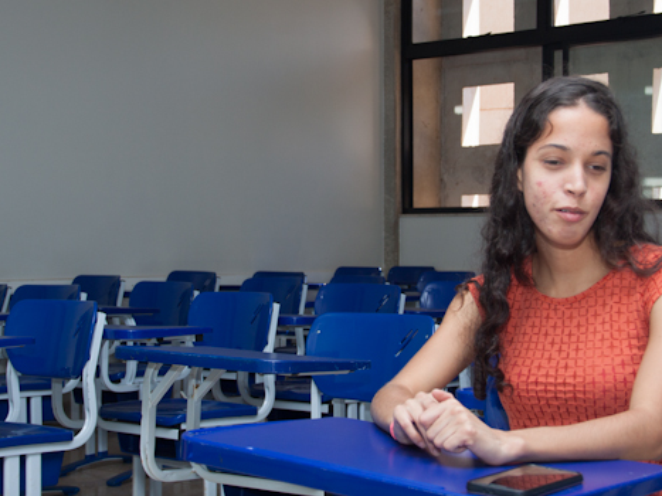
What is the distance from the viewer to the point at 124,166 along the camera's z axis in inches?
249

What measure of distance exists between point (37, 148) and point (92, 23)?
3.38ft

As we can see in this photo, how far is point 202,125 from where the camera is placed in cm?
696

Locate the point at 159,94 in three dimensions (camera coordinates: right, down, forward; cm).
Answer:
(-131, -117, 660)

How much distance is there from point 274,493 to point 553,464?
1.00 metres

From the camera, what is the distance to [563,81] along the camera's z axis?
134cm

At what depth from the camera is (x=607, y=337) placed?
50.8 inches

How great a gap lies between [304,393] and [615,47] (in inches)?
241

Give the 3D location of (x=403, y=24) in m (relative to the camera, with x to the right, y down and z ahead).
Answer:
(0.77, -2.39, 9.24)

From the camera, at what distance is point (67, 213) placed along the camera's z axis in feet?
19.4

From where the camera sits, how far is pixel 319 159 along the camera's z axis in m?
8.23

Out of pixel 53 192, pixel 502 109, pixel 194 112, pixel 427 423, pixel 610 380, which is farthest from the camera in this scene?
pixel 502 109

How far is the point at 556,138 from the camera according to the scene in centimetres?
130

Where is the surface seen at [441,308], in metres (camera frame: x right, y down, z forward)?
(0.56, 0.31, 4.41)

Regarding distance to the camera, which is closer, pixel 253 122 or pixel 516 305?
pixel 516 305

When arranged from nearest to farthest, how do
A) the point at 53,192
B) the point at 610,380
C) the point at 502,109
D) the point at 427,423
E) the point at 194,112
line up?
the point at 427,423 → the point at 610,380 → the point at 53,192 → the point at 194,112 → the point at 502,109

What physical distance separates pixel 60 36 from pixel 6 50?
1.45 ft

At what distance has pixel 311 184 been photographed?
8117 mm

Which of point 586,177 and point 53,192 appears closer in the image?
point 586,177

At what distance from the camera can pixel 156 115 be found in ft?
21.6

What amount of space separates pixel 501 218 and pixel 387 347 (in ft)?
3.64

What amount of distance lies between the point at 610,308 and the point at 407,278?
6.53 meters

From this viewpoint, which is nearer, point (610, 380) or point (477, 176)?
point (610, 380)
